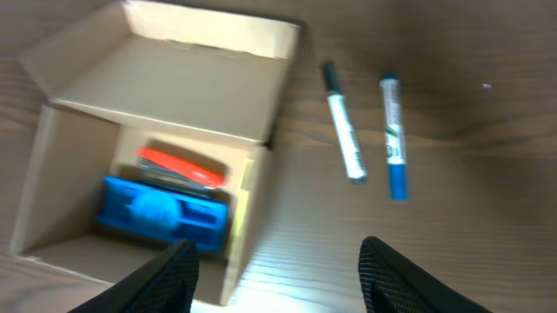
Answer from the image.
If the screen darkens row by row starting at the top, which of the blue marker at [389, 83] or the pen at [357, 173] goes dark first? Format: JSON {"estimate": "the blue marker"}
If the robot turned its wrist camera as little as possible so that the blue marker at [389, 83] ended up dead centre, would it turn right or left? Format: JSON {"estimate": "right"}
